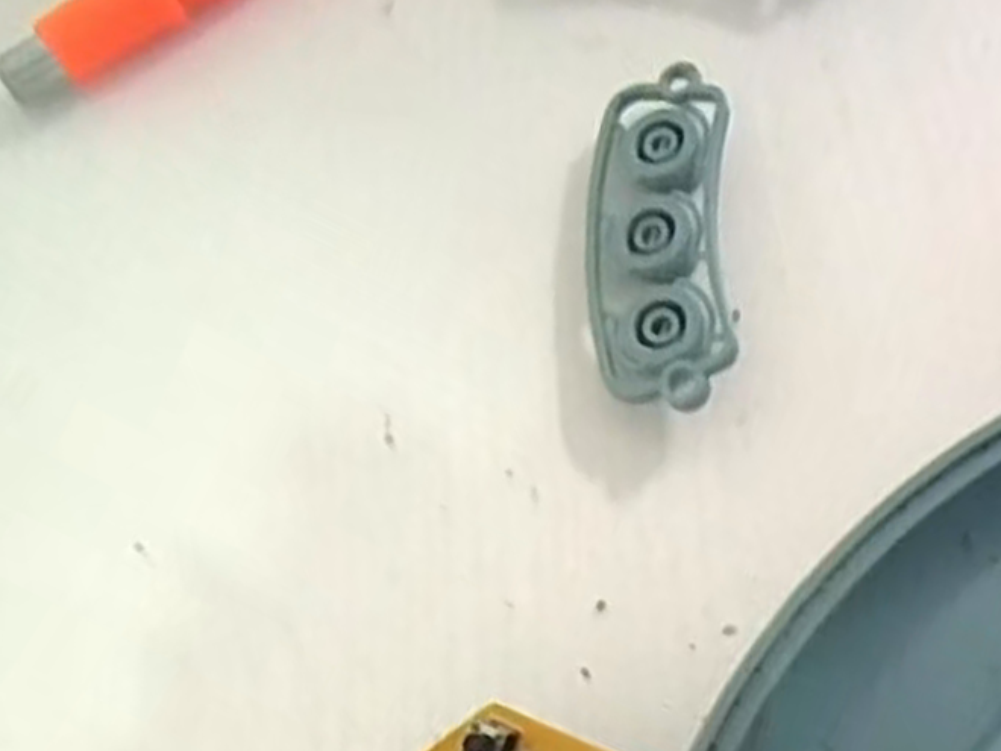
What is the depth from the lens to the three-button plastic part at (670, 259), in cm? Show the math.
Edge pixels: (670, 66), (683, 413)
Real size across the line of sight ≈ 6.6 cm
Apparent size = √((683 - 670)² + (413 - 66)²) = 347 px
Focal length ≈ 1210 px
Depth = focal length · real size / apparent size = 1210 · 6.6 / 347 = 23.0 cm
